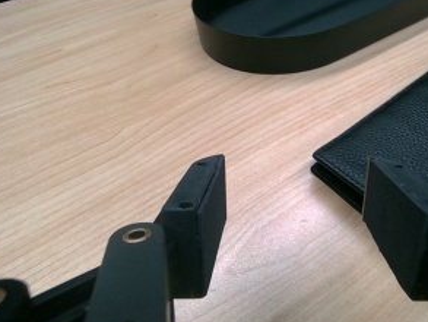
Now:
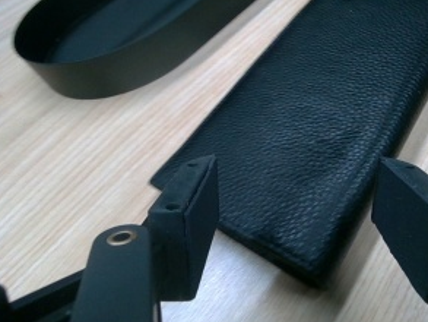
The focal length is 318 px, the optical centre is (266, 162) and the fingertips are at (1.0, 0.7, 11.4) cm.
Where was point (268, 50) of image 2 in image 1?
[425, 76]
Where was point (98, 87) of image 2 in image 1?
[251, 62]
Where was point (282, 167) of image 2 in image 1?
out of view
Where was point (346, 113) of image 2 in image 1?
out of view
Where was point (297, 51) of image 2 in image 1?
out of view
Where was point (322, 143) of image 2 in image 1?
out of view
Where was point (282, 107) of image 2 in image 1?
out of view
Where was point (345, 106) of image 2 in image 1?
out of view
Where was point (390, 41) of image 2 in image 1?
out of view
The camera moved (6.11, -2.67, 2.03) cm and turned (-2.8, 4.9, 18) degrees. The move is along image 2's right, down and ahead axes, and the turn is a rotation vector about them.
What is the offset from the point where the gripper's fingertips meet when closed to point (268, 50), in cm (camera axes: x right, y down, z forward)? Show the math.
In image 1: (425, 76)
Lens distortion: small
With the camera's turn undone = (425, 76) rotated by (2.8, -4.9, -18) degrees = (360, 22)
Disparity in x = 360 - 268 = 92 px
Pixels from centre = 360 - 266 = 94 px
Depth = (focal length × move right - pixels from centre × move ahead) / disparity = (318 × 6.11 - 94 × 2.03) / 92 = (1942.98 - 190.82) / 92 = 1752.16 / 92 = 19.0 cm
Right of the camera = (x - centre x) × depth / focal length = (268 - 266) × 19.0 / 318 = 0.1 cm
Down from the camera = (y - centre y) × depth / focal length = (50 - 162) × 19.0 / 318 = -6.7 cm
Offset = (right, down, depth) - fingertips = (0.1, -6.7, 19.0) - (1.0, 0.7, 11.4) = (-0.9, -7.4, 7.6) cm
If I closed now, would that point be between the fingertips? no
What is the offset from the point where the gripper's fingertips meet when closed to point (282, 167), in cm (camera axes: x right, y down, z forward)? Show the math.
In image 1: out of view, so can't triangulate
Estimated depth ≈ 13.1 cm
Right of the camera = (x - centre x) × depth / focal length = (282 - 266) × 13.1 / 318 = 0.7 cm
Down from the camera = (y - centre y) × depth / focal length = (167 - 162) × 13.1 / 318 = 0.2 cm
Offset = (right, down, depth) - fingertips = (0.7, 0.2, 13.1) - (1.0, 0.7, 11.4) = (-0.3, -0.5, 1.7) cm
If I closed now, would that point be between the fingertips? no
